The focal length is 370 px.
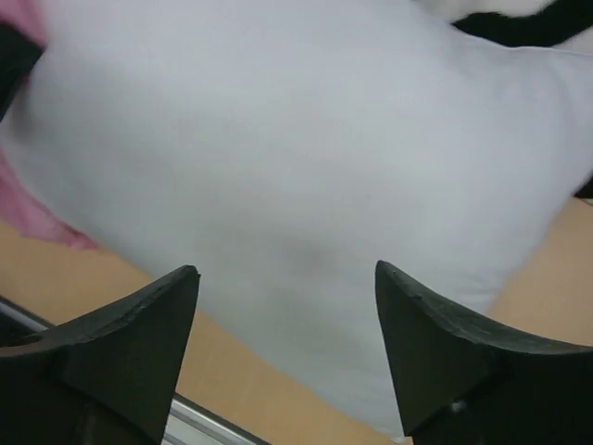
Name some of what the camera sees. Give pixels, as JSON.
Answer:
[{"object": "pillow", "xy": [306, 139]}]

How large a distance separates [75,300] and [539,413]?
0.496m

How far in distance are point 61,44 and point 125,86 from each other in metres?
0.050

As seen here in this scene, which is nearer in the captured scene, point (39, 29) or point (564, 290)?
point (39, 29)

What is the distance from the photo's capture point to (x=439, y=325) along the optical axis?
0.277 ft

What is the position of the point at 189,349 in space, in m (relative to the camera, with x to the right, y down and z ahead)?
(-0.123, 0.141, 0.413)

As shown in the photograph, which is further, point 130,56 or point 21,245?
point 21,245

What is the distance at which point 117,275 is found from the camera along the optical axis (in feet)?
1.412

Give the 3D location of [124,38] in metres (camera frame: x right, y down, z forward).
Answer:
(-0.108, -0.116, 0.225)

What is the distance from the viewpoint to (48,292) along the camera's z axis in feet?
1.460

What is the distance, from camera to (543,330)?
1.139 ft

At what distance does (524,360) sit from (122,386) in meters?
0.085

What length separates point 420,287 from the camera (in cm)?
11.3

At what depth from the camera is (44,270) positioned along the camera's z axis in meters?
0.447

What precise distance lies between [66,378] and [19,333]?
19.94 inches

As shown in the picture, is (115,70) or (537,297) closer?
(115,70)

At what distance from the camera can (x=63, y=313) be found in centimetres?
44.2

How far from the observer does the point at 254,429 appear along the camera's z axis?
0.399 m
